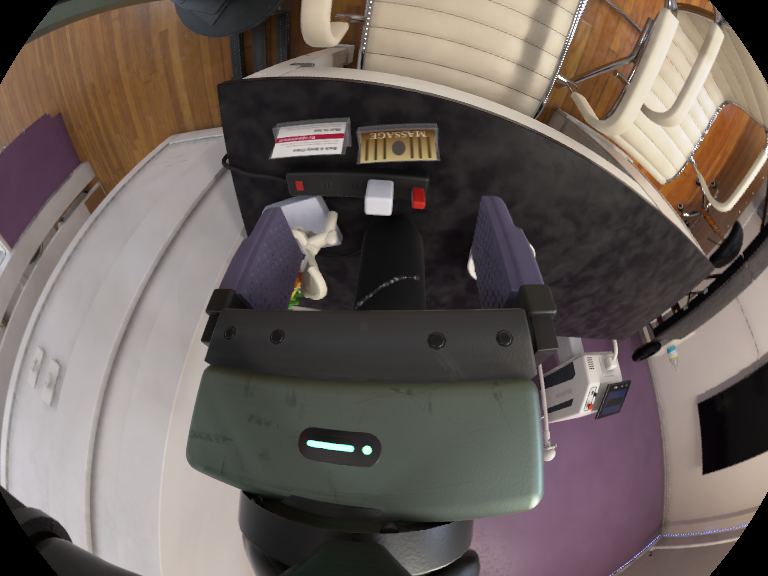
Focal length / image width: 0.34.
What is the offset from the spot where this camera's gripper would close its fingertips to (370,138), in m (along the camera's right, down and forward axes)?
(-0.015, -0.153, 0.158)

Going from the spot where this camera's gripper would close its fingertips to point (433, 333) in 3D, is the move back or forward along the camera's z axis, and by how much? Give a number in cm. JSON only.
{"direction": "back", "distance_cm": 6.3}

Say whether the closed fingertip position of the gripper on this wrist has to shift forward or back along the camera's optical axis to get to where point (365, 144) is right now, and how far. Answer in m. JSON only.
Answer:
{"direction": "forward", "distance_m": 0.157}

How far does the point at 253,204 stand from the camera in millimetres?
392

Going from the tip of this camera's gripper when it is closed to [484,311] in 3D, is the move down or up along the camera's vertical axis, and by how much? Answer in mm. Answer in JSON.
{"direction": "down", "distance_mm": 37}

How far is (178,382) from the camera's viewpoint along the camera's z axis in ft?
1.112

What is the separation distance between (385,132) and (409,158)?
0.051 metres

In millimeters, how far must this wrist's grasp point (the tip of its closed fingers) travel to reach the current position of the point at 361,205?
285

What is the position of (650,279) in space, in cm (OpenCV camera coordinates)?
(75.8, -2.4, 46.8)

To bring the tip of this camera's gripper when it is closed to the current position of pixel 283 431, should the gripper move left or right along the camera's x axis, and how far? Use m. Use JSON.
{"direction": "left", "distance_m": 0.022}

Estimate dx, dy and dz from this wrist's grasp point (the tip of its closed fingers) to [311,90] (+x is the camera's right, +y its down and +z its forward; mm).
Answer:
(-85, -206, 115)

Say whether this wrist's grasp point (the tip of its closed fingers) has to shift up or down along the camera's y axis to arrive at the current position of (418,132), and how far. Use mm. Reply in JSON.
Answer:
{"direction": "up", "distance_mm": 160}

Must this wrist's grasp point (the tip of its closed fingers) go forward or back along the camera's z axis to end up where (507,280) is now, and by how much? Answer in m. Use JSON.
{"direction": "back", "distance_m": 0.047}

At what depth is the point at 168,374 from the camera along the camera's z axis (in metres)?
0.341

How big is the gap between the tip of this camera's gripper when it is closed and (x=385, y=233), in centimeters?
24.9

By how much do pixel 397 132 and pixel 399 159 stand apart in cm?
4.3

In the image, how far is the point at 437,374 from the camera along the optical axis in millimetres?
58

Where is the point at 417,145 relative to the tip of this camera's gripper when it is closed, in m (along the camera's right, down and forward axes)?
(0.041, -0.139, 0.150)

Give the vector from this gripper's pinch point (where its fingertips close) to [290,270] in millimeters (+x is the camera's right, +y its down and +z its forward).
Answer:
(-47, 21, 3)

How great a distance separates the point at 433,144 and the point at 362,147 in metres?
0.085
